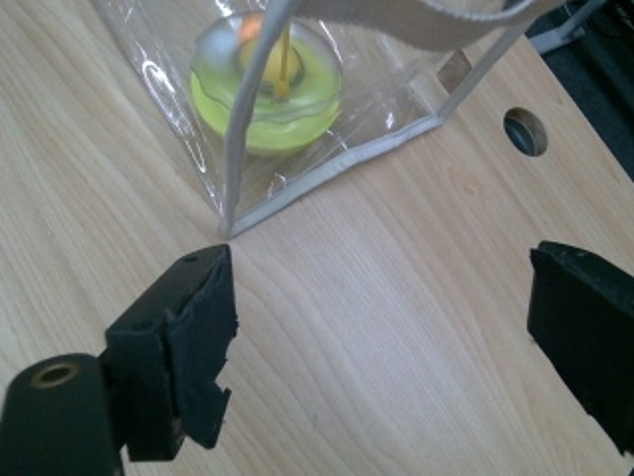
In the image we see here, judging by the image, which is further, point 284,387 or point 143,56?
point 143,56

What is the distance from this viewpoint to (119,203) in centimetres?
25.0

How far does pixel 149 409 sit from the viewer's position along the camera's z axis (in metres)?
0.068

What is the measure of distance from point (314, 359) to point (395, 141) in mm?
165

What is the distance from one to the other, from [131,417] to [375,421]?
0.712 ft

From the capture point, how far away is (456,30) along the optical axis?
15.6 cm

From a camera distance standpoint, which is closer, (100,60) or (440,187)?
(100,60)

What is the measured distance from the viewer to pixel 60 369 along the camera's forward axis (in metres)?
0.065

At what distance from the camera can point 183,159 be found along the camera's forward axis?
0.269m

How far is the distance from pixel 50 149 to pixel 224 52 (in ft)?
0.362

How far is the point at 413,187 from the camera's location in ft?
1.037

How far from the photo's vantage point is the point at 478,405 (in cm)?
28.0

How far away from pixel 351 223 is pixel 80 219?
160 mm

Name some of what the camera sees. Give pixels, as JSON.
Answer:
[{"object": "toy", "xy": [266, 80]}]

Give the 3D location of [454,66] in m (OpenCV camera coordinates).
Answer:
(0.116, -0.144, 0.354)

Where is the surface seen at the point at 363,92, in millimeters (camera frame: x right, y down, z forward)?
(36, -111, 326)

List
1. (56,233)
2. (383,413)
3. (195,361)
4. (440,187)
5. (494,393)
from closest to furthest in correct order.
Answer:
(195,361) → (56,233) → (383,413) → (494,393) → (440,187)

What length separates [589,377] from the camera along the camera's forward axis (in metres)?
0.073
